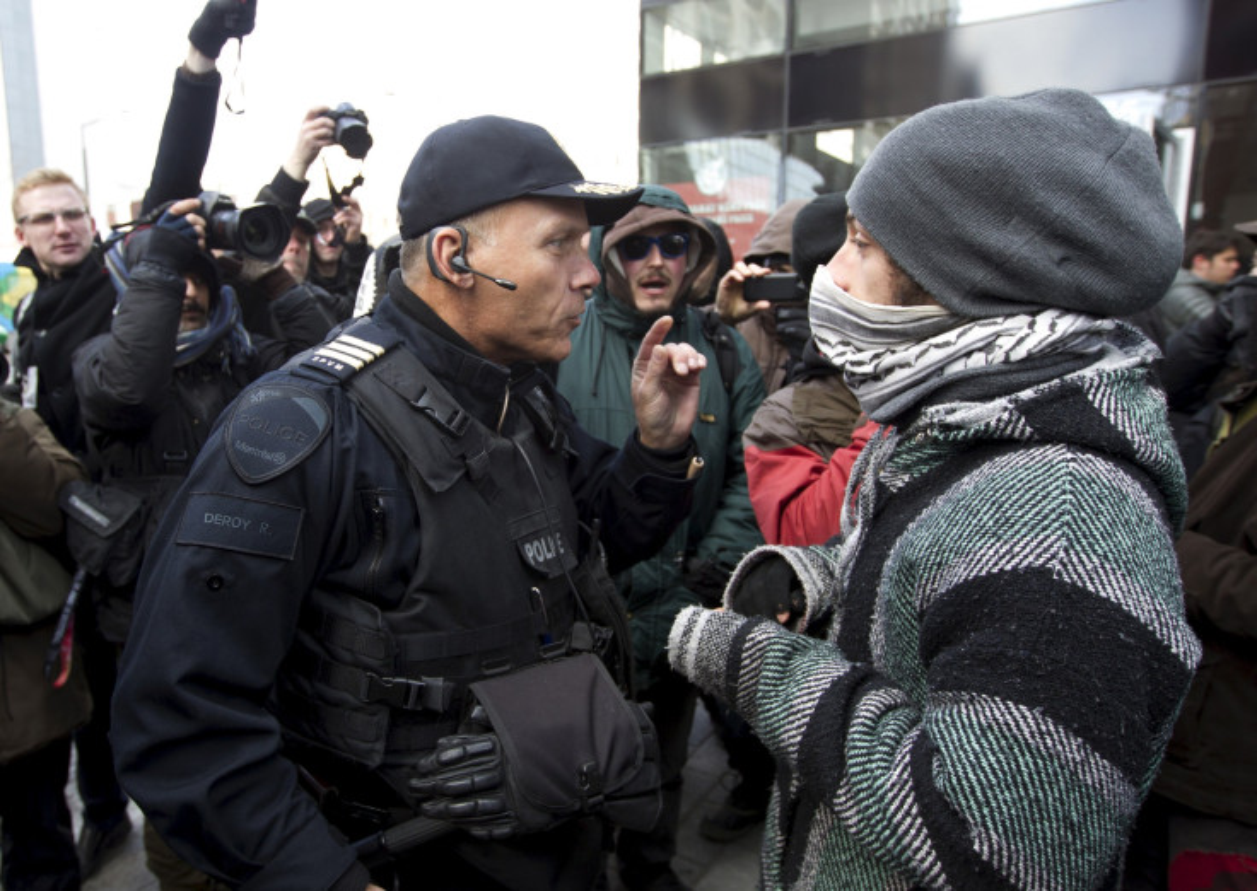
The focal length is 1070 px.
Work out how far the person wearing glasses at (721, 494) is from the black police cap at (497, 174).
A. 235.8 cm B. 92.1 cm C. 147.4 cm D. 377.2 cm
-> B. 92.1 cm
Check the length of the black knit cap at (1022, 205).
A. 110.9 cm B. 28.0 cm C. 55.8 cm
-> B. 28.0 cm
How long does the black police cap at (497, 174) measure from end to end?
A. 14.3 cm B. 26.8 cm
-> B. 26.8 cm
